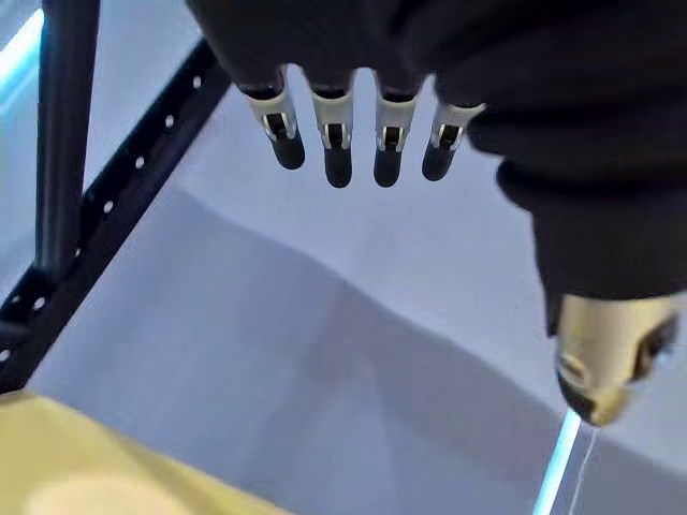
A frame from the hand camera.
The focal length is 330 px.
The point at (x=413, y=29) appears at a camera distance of 6 centimetres.
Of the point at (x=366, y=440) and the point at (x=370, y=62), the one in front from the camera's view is the point at (x=370, y=62).
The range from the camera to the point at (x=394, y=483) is 53 centimetres.
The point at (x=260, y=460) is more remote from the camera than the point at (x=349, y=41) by 44 centimetres.
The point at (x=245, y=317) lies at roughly 54 centimetres from the camera.
